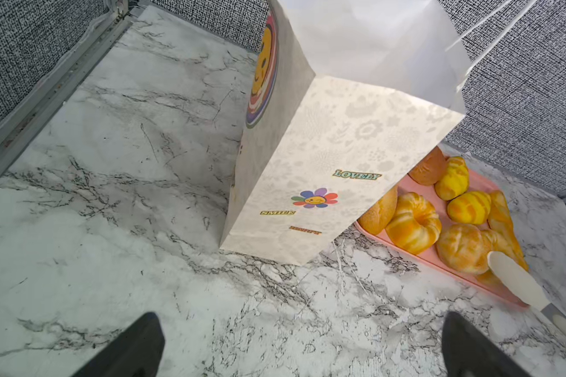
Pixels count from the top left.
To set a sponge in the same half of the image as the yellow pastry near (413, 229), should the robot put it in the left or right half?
right
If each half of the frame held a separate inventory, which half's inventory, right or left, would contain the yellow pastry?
right
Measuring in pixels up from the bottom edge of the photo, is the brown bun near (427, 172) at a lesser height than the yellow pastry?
no
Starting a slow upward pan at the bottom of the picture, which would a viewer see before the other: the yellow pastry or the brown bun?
the yellow pastry
